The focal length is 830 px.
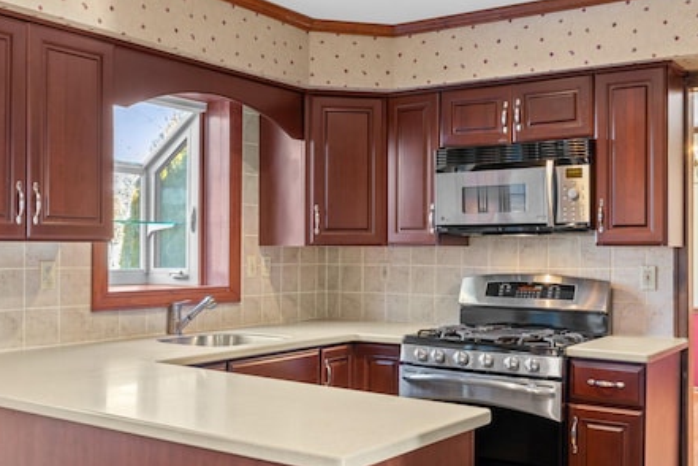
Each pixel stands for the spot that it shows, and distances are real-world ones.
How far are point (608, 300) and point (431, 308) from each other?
0.95 meters

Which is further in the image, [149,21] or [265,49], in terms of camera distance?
[265,49]

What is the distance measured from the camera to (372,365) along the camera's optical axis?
384 cm

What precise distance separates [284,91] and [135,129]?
0.72 meters

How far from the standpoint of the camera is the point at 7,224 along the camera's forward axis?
8.99ft

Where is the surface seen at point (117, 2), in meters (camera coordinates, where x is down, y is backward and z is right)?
(-0.84, -3.05, -0.84)

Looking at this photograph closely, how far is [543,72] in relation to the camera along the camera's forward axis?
12.2 ft

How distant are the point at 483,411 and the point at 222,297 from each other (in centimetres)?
223

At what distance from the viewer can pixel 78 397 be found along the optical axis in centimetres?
220

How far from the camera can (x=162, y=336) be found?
368cm

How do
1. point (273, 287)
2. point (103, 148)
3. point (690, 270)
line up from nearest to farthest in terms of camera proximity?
point (103, 148), point (690, 270), point (273, 287)

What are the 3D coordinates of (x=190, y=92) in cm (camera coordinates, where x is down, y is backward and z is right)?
(-59, -350, -66)

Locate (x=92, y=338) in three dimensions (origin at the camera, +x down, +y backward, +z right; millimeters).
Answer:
(431, -3401, -1050)

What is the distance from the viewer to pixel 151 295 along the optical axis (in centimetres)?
366

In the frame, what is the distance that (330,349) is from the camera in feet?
12.2

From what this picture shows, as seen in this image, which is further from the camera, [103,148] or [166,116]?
[166,116]

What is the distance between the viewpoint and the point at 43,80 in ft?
9.36

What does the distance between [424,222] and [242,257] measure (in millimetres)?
936

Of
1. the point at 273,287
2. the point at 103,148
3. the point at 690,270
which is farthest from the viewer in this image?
the point at 273,287

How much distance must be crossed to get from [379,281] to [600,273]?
1216 mm

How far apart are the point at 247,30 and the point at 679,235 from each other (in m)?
2.07

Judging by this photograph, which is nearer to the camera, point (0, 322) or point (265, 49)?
point (0, 322)

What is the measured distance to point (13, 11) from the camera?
2.75 meters
